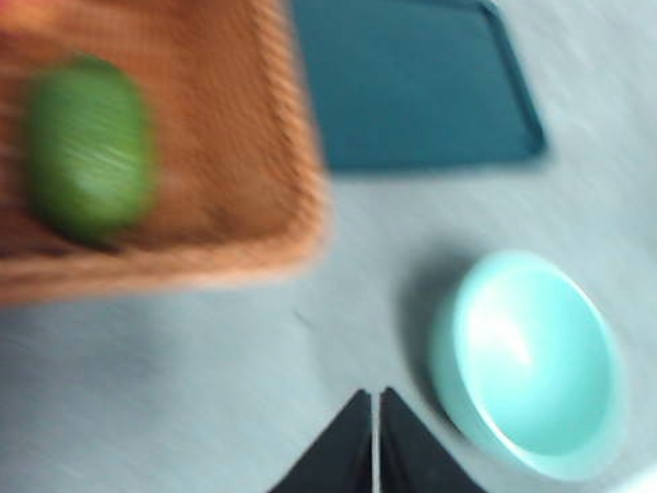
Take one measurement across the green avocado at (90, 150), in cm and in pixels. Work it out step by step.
Actual size ≈ 5.2 cm
Opposite edges: (23, 155), (154, 147)
Apparent size = √((154 − 23)² + (155 − 147)²) = 131 px
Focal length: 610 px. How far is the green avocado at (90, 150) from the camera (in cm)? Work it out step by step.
Distance = focal length × actual size ÷ apparent size = 610 × 5.2 ÷ 131 = 24.2 cm
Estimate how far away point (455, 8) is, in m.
0.507
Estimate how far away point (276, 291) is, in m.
0.329
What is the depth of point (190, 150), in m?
0.326
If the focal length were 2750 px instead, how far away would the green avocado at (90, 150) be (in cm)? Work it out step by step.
Distance = focal length × actual size ÷ apparent size = 2750 × 5.2 ÷ 131 = 109.2 cm
